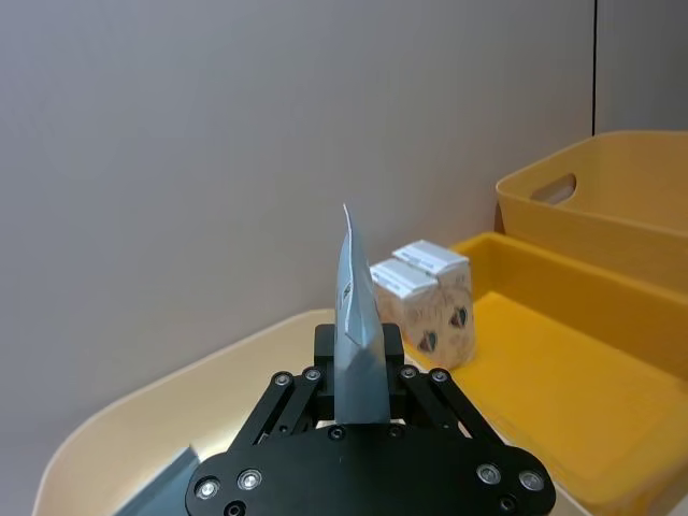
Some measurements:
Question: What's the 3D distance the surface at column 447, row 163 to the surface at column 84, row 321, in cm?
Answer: 33.4 centimetres

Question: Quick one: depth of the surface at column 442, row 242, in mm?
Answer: 433 millimetres

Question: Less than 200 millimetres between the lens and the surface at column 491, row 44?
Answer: no

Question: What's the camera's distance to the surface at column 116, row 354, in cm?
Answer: 32.0 centimetres

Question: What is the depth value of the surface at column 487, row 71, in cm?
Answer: 39.1 centimetres

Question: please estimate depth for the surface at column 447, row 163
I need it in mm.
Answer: 405 millimetres

